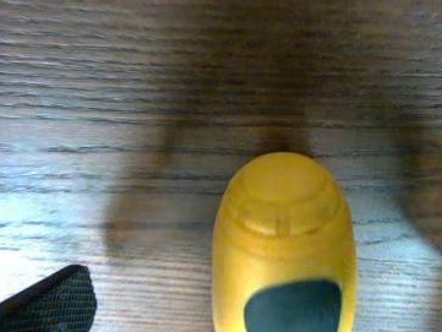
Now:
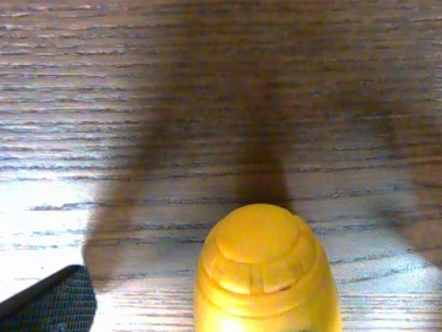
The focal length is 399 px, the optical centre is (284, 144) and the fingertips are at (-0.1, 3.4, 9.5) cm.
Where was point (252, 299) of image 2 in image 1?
[277, 241]
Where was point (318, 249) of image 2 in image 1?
[342, 198]
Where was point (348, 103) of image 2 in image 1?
[376, 57]
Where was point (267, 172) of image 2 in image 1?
[290, 125]
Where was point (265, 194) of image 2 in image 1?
[285, 147]
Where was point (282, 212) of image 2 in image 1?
[307, 160]
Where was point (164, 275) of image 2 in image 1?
[178, 227]
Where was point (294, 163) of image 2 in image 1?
[318, 118]
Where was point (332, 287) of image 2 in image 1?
[352, 239]
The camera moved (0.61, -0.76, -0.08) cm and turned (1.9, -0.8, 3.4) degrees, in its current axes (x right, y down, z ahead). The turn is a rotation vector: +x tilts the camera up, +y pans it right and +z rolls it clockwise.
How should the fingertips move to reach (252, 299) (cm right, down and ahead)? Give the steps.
Match in image 1: (277, 241)
Lens distortion: small
With the camera's turn undone = (277, 241) rotated by (-1.9, 0.8, -3.4) degrees = (289, 255)
Parallax in y = 255 − 299 = -44 px
Pixels from centre = 255 − 144 = 111 px
Depth = (focal length × move down − pixels from centre × move ahead) / parallax = (399 × (-0.76) − 111 × (-0.08)) / (-44) = (-303.24 − (-8.88)) / (-44) = -294.36 / (-44) = 6.7 cm
Right of the camera = (x − centre x) × depth / focal length = (252 − 284) × 6.7 / 399 = -0.5 cm
Down from the camera = (y − centre y) × depth / focal length = (299 − 144) × 6.7 / 399 = 2.6 cm
Offset = (right, down, depth) − fingertips = (-0.5, 2.6, 6.7) − (-0.1, 3.4, 9.5) = (-0.4, -0.8, -2.8) cm
Would closing now pinch that exact spot? no
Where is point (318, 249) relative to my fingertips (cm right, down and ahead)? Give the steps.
Match in image 1: (342, 198)
Lens distortion: small
With the camera's turn undone = (342, 198) rotated by (-1.9, 0.8, -3.4) degrees = (352, 208)
Parallax in y = 208 − 249 = -41 px
Pixels from centre = 208 − 144 = 64 px
Depth = (focal length × move down − pixels from centre × move ahead) / parallax = (399 × (-0.76) − 64 × (-0.08)) / (-41) = (-303.24 − (-5.12)) / (-41) = -298.12 / (-41) = 7.3 cm
Right of the camera = (x − centre x) × depth / focal length = (318 − 284) × 7.3 / 399 = 0.6 cm
Down from the camera = (y − centre y) × depth / focal length = (249 − 144) × 7.3 / 399 = 1.9 cm
Offset = (right, down, depth) − fingertips = (0.6, 1.9, 7.3) − (-0.1, 3.4, 9.5) = (0.7, -1.5, -2.2) cm
Would closing now pinch that exact spot? no
